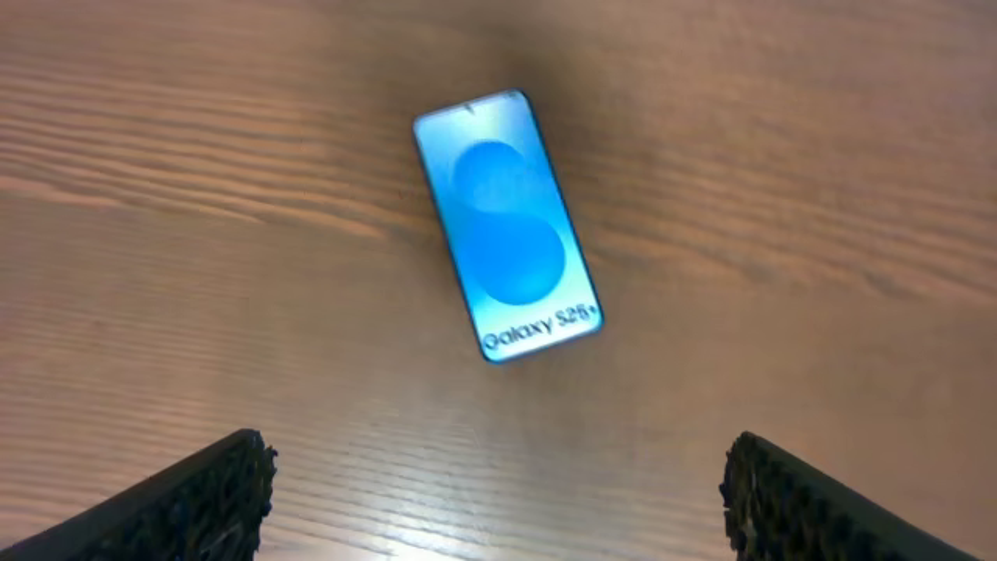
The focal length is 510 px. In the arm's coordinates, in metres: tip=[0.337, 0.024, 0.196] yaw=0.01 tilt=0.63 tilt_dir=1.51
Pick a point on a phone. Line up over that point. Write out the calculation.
Phone: pixel (507, 226)
Where the gripper would land: (479, 398)
Gap right in the image ≈ 0.014 m
Gap up in the image ≈ 0.101 m
Image right, in the arm's axes = (cos(yaw), sin(yaw)) = (cos(0.01), sin(0.01)) = (1.000, 0.010)
Image up, in the arm's axes = (-sin(yaw), cos(yaw)) = (-0.010, 1.000)
Move = gap right × image right + gap up × image up = 0.014 × (1.000, 0.010) + 0.101 × (-0.010, 1.000) = (0.013, 0.101) m
New position = tip + move = (0.337, 0.024) + (0.013, 0.101) = (0.350, 0.125) m
Distance to move = √(0.013² + 0.101²) = 0.102 m
Lined up before the move (within 0.02 m)? 0.102 ≥ 0.02, so no
